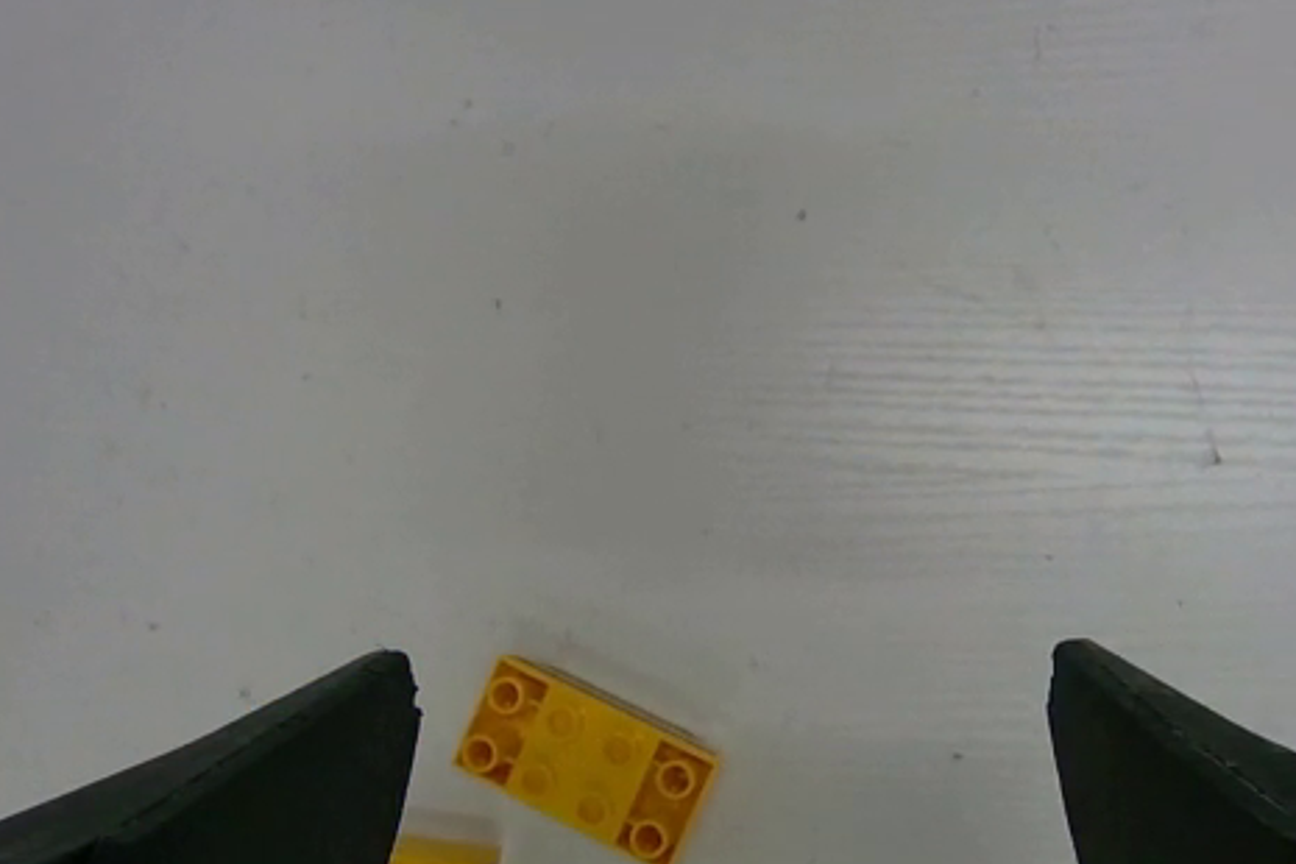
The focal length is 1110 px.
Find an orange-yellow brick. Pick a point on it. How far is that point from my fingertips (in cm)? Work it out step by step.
Where the fingertips would meet: at (730, 672), depth: about 14.9 cm
Orange-yellow brick: at (581, 756), depth: about 27.5 cm
Ahead = object depth - fingertip depth = 27.5 - 14.9 = 12.6 cm
Right of the fingertips: about -4.2 cm
Down from the fingertips: about 3.7 cm
Total distance = sqrt(ahead^2 + right^2 + down^2) = sqrt(12.6^2 + (-4.2)^2 + 3.7^2) = 13.8 cm
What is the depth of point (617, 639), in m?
0.294
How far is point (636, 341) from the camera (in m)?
0.299
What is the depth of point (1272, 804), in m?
0.089
